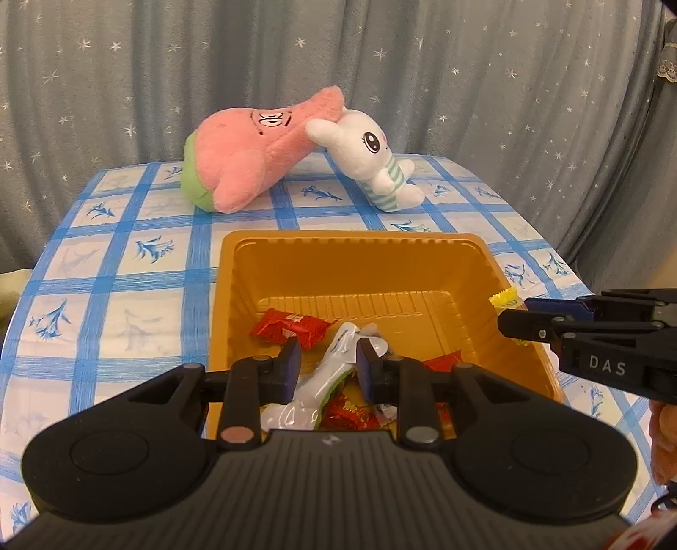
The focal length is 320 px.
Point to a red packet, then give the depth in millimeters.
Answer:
(292,328), 258 millimeters

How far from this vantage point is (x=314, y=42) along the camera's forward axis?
0.442 m

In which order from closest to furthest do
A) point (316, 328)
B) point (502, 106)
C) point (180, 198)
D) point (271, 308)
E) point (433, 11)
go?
1. point (316, 328)
2. point (271, 308)
3. point (180, 198)
4. point (433, 11)
5. point (502, 106)

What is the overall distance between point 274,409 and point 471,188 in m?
0.555

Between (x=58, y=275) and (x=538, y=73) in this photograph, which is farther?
(x=538, y=73)

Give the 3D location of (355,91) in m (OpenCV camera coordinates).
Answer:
(0.052, -0.361, 0.575)

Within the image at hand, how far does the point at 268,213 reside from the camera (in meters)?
0.426

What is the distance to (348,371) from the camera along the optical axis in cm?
22.8

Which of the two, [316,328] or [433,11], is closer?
[316,328]

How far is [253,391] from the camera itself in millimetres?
79

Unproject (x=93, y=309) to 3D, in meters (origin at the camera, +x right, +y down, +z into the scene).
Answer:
(-0.251, 0.045, 0.264)

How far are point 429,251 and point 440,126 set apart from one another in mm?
531

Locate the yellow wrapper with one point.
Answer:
(503, 296)

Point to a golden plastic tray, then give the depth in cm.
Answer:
(360, 262), 30.8 cm

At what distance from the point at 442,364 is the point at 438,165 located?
1.682 feet

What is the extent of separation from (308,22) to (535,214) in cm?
101.8

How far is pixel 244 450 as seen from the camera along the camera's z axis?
2.19 inches

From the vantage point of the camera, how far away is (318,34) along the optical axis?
17.06 inches

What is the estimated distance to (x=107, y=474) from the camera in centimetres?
3.9

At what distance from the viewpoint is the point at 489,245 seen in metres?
0.438

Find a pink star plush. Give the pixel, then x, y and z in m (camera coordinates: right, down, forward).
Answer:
(253,148), at (-0.093, -0.145, 0.358)

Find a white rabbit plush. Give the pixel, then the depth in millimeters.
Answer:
[372,156], 379 millimeters
